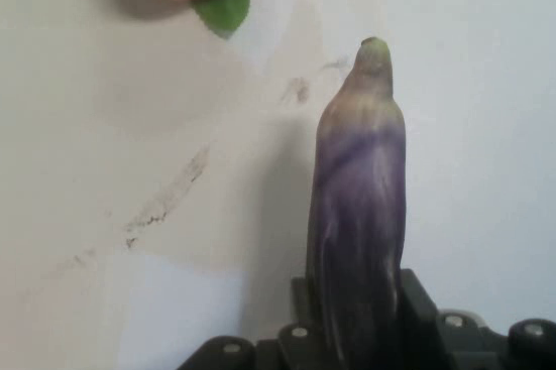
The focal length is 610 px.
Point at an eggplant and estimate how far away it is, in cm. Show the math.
Position in the image: (358, 218)
Endpoints: (309, 224), (405, 220)
Span in the image = √((405 − 309)² + (224 − 220)²) = 96 px
Actual span ≈ 2.6 cm
Depth = focal length × actual span / span in the image = 610 × 2.6 / 96 = 16.5 cm
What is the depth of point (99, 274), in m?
0.238
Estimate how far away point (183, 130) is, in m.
0.249
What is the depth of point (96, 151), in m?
0.244
